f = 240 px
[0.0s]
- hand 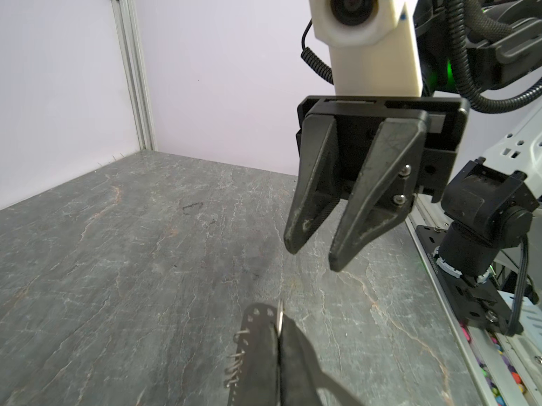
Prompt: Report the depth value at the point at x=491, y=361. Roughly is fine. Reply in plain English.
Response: It's about 25 cm away.

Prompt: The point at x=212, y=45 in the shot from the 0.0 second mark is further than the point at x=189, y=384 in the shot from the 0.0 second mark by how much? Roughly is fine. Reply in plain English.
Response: It's 38 cm farther away.

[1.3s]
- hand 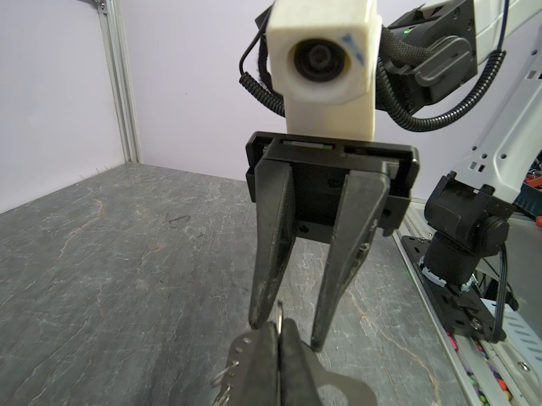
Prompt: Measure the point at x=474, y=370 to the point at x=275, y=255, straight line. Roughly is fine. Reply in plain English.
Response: Straight line: 30 cm.

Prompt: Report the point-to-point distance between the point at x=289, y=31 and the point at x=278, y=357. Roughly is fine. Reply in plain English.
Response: It comes to 10 cm.

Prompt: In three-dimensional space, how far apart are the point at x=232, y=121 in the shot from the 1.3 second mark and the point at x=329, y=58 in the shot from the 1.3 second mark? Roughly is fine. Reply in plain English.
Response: Roughly 59 cm.

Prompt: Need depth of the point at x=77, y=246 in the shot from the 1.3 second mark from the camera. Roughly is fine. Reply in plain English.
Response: The depth is 36 cm.

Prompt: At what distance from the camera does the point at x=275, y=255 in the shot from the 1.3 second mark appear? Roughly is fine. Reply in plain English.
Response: About 11 cm.

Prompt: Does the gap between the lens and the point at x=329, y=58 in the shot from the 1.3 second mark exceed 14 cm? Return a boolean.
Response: false

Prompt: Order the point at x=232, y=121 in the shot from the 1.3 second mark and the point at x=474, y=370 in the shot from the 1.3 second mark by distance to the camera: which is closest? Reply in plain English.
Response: The point at x=474, y=370 in the shot from the 1.3 second mark, it seems.

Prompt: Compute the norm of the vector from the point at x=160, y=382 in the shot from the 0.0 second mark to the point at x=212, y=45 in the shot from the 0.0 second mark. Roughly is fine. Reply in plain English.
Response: Looks like 65 cm.

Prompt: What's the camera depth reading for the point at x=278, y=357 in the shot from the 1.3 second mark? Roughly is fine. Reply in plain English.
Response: Roughly 7 cm from the viewpoint.

